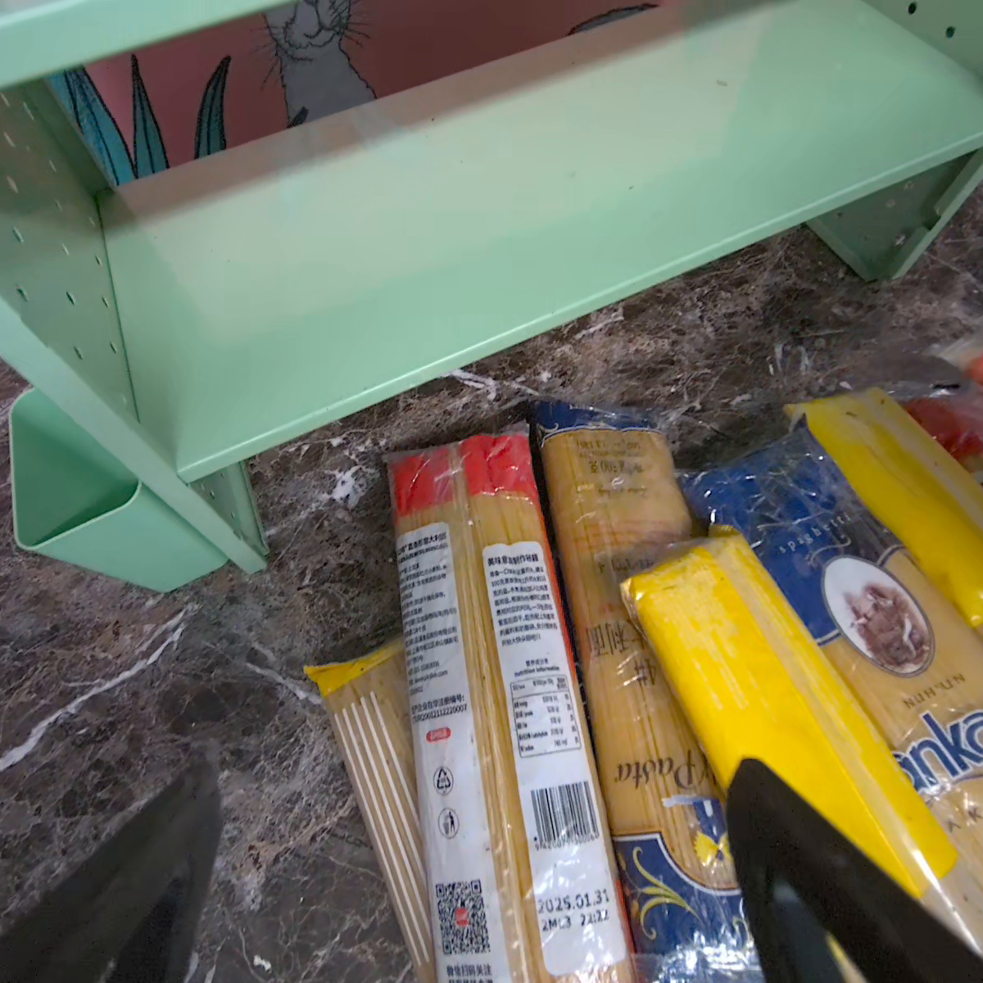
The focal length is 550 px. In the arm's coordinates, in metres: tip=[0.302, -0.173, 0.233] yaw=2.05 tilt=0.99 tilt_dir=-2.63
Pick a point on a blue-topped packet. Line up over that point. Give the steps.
Blue-topped packet: at (959, 740)
Spot straight below the gripper: (483, 806)
Gap right in the image ≈ 0.206 m
Gap up in the image ≈ 0.021 m
Image right, in the arm's axes = (cos(yaw), sin(yaw)) = (cos(2.05), sin(2.05)) = (-0.461, 0.887)
Image up, in the arm's axes = (-sin(yaw), cos(yaw)) = (-0.887, -0.461)
Move = gap right · image right + gap up · image up = 0.206 · (-0.461, 0.887) + 0.021 · (-0.887, -0.461) = (-0.114, 0.173) m
Goal = tip + move = (0.302, -0.173) + (-0.114, 0.173) = (0.188, 0.000) m
Length of the move = √((-0.114)² + 0.173²) = 0.207 m
Lined up already (within 0.02 m)? 0.207 ≥ 0.02, so no
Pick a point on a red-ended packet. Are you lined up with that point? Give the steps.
Red-ended packet: at (503, 476)
Spot straight below the gripper: (483, 806)
Gap right in the image ≈ 0.014 m
Gap up in the image ≈ 0.148 m
Image right, in the arm's axes = (cos(yaw), sin(yaw)) = (cos(2.05), sin(2.05)) = (-0.461, 0.887)
Image up, in the arm's axes = (-sin(yaw), cos(yaw)) = (-0.887, -0.461)
Move = gap right · image right + gap up · image up = 0.014 · (-0.461, 0.887) + 0.148 · (-0.887, -0.461) = (-0.138, -0.056) m
Goal = tip + move = (0.302, -0.173) + (-0.138, -0.056) = (0.164, -0.229) m
Length of the move = √((-0.138)² + (-0.056)²) = 0.149 m
Lined up (within 0.02 m)? 0.149 ≥ 0.02, so no
